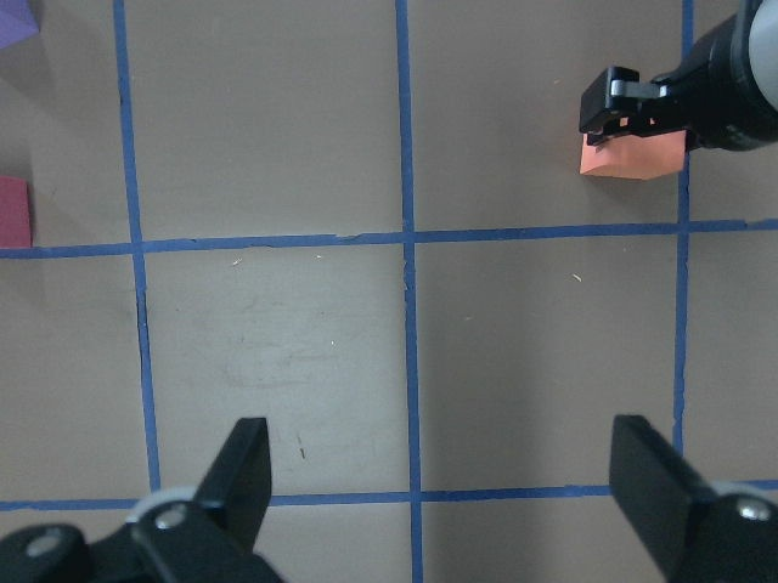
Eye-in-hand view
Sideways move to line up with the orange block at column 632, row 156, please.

Best guess: 16.0 cm right.

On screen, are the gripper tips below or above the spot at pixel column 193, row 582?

The gripper tips appear above the spot at pixel column 193, row 582 in the 2D image.

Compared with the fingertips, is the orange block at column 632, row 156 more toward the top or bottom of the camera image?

The orange block at column 632, row 156 is nearer the top of the camera image than the fingertips.

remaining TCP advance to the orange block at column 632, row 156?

Close to 29.9 cm.

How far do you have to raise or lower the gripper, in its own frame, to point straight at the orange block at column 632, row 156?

You'd move 8.2 cm up.

